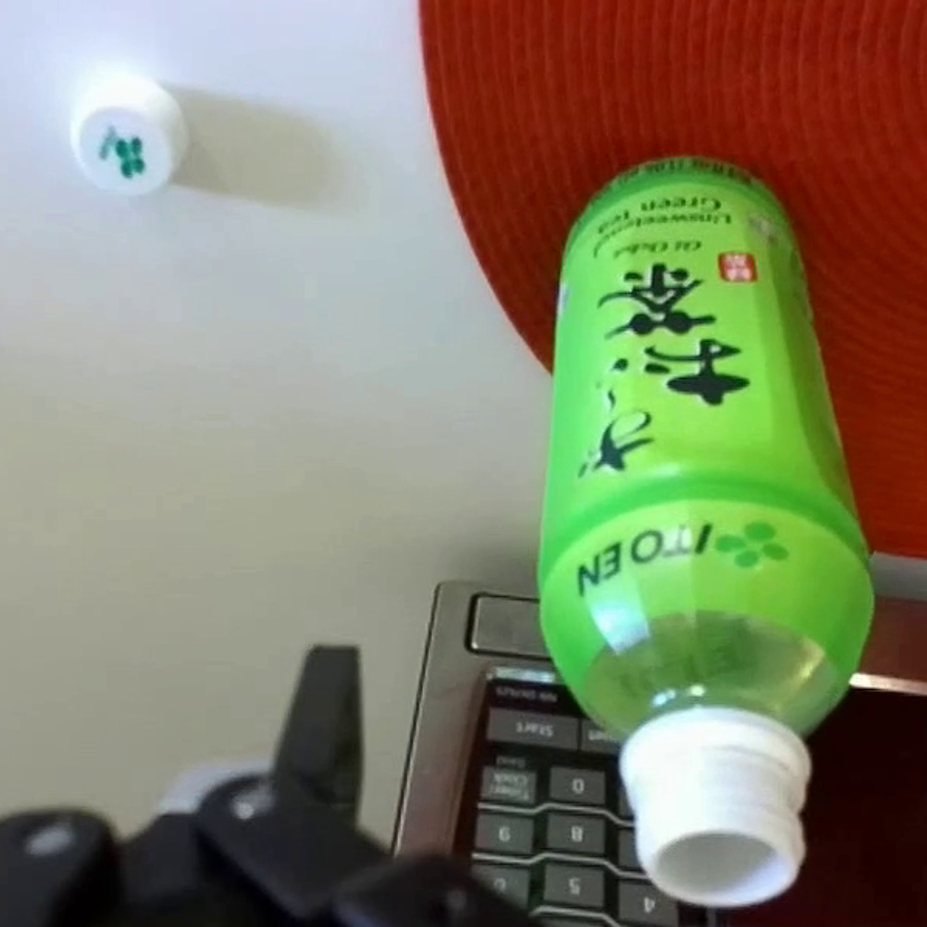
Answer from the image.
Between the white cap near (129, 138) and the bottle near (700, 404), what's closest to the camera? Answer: It's the bottle.
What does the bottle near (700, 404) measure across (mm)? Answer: Something like 63mm.
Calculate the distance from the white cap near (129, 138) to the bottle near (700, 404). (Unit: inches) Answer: Straight line: 7.6in.
